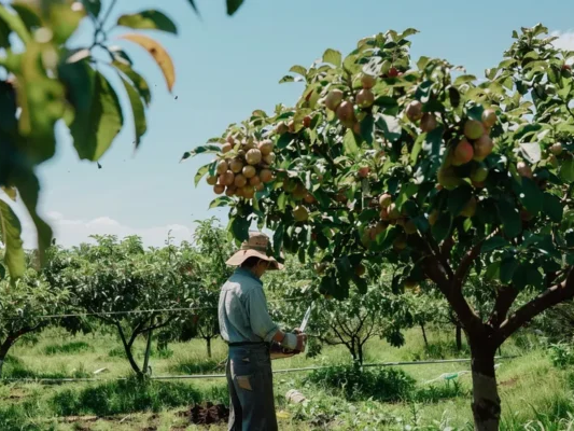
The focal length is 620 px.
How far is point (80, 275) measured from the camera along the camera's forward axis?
9243mm

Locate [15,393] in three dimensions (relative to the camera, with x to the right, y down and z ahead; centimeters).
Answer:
(-349, 229, 794)

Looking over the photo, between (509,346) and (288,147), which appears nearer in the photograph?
(288,147)

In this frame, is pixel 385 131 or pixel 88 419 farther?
pixel 88 419

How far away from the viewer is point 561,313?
22.9 feet

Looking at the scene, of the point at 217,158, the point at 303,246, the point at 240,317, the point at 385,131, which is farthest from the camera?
the point at 240,317

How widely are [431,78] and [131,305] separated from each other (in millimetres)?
7730

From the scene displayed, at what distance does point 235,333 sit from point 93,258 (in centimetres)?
731

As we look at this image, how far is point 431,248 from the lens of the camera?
8.60 ft

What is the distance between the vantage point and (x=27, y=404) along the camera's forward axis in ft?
22.8

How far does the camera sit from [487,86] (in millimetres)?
1768

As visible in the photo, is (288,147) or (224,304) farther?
(224,304)

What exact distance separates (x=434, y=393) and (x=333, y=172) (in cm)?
553

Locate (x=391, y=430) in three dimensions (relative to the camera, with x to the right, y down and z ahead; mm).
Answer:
(780, 1605, 4676)

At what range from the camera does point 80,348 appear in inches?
560

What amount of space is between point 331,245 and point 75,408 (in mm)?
5213

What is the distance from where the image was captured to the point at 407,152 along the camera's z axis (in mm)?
2137

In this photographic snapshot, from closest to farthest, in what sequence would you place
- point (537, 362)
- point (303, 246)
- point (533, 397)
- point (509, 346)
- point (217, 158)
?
point (217, 158) → point (303, 246) → point (533, 397) → point (537, 362) → point (509, 346)

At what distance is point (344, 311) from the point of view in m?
9.22

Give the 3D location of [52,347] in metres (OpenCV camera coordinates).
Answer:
(-5.41, 3.04, 14.23)

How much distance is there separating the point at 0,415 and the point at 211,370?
179 inches

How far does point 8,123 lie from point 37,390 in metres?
8.49

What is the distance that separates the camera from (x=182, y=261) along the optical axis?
29.7 feet
